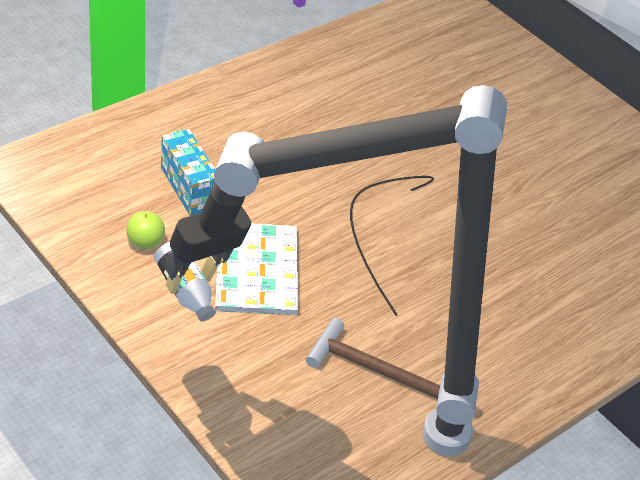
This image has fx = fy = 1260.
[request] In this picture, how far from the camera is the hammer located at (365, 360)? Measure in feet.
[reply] Around 8 feet.
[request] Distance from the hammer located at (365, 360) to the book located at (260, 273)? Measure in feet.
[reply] Around 1 foot.
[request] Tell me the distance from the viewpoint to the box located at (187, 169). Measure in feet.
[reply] Around 8 feet.
